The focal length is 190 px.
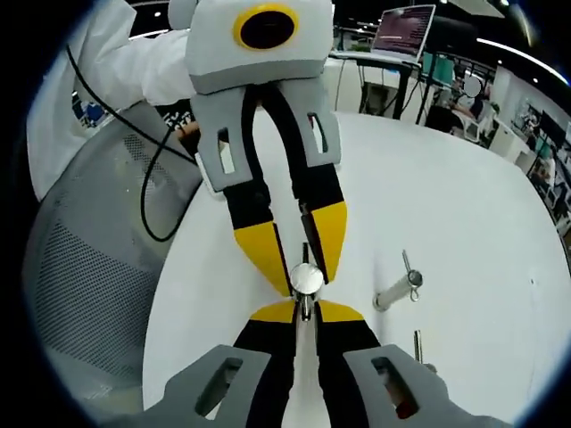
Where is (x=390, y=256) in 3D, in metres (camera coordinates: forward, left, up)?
(0.182, -0.099, -0.041)

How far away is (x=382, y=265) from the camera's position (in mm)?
176

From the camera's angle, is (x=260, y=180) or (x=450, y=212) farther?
(x=450, y=212)

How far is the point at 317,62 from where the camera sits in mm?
79

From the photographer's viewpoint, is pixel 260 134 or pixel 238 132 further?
pixel 260 134

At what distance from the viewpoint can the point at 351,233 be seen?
202 millimetres

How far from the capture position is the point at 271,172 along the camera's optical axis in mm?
271

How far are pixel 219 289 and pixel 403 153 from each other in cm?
37.1

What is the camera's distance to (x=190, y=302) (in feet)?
0.503

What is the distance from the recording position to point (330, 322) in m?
0.080

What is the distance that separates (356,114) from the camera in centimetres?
42.4

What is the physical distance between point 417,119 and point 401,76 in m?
1.291

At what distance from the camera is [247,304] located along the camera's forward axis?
0.511 feet

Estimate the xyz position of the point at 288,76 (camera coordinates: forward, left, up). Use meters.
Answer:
(0.087, 0.005, 0.082)

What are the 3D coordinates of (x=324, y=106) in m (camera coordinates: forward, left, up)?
(0.100, -0.016, 0.068)

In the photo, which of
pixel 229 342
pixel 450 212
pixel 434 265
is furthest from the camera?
pixel 450 212

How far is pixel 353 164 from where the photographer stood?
0.921 ft

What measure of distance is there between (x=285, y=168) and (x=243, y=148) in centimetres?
19.0

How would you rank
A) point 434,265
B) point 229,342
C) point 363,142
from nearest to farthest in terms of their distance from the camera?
point 229,342 → point 434,265 → point 363,142

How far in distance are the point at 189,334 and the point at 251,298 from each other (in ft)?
0.249

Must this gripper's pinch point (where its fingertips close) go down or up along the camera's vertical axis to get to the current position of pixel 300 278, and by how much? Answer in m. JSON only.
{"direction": "up", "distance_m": 0.027}

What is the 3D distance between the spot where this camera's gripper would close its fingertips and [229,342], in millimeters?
81

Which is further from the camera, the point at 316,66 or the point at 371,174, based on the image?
the point at 371,174

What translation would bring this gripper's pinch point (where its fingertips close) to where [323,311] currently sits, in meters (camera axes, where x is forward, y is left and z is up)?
(-0.033, -0.010, 0.011)

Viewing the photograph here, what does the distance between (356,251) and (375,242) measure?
0.026m

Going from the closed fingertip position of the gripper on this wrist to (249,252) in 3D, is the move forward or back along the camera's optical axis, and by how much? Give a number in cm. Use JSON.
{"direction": "back", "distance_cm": 3.2}

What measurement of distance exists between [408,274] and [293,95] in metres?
0.133
